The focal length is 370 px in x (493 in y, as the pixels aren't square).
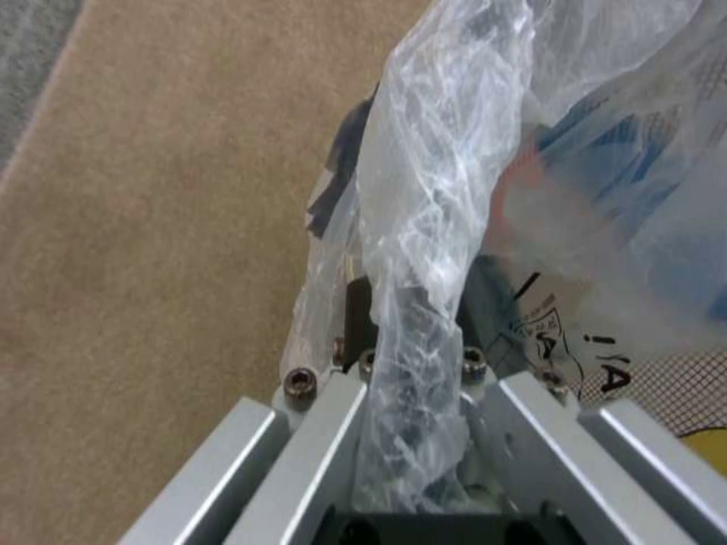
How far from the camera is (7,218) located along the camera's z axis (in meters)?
0.338

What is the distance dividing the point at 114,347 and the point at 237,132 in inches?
8.69

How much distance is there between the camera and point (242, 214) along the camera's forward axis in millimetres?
421

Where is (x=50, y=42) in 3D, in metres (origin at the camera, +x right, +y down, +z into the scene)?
(-0.338, -0.190, 0.393)

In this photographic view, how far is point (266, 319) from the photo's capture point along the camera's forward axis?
0.403m

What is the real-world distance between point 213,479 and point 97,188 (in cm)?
40.2

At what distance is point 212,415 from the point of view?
0.362 metres

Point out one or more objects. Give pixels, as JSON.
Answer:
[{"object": "bag", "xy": [424, 212]}]

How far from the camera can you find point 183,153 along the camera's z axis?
1.352ft

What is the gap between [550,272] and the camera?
22.3cm

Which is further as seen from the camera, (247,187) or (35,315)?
(247,187)

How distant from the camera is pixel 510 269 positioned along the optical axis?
231mm

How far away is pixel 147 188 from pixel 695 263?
1.478 feet

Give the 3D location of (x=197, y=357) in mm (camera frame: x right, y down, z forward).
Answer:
(-167, 61, 369)

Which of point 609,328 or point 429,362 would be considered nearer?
point 429,362

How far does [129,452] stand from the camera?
0.330 meters

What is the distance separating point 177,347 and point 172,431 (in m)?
0.060
